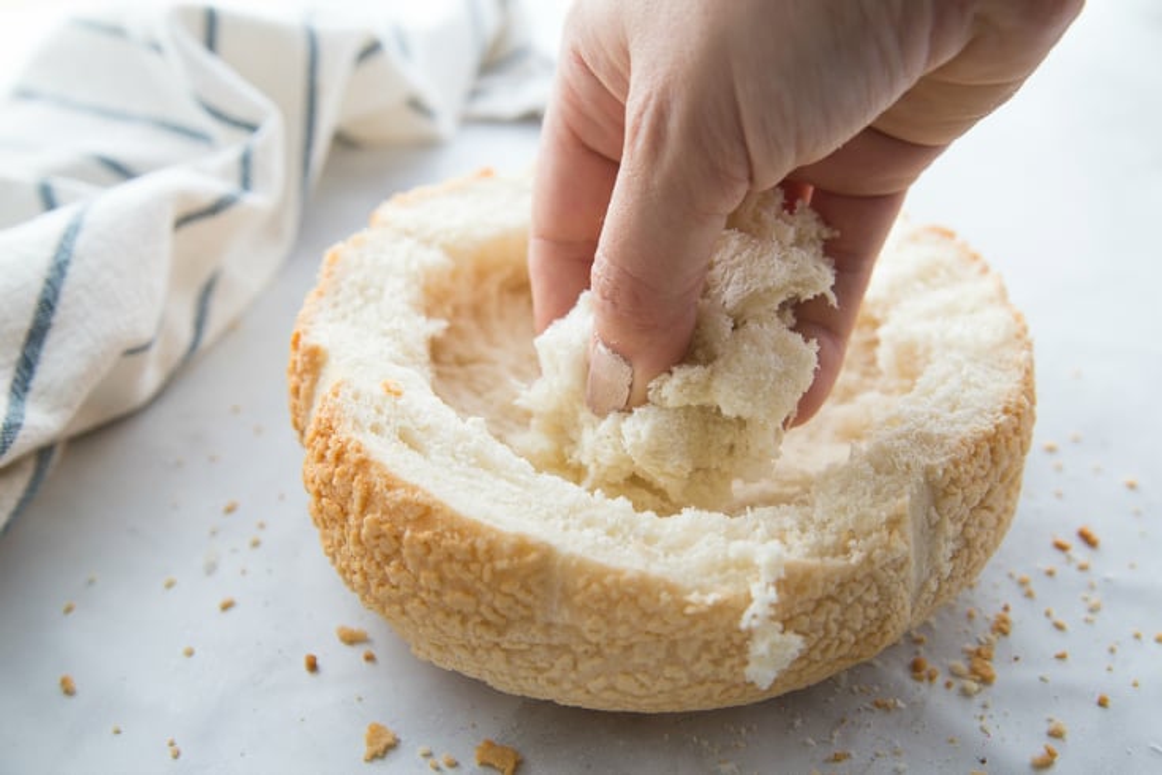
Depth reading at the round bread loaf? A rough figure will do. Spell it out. Fifteen inches
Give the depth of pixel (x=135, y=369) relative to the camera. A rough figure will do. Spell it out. Nineteen inches
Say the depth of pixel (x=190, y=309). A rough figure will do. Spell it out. Twenty-one inches
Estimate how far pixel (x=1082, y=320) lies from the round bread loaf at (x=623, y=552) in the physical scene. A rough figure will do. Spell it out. Nine inches
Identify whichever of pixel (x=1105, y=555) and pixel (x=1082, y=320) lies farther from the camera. Pixel (x=1082, y=320)
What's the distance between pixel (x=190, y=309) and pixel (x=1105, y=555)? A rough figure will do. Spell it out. Eleven inches
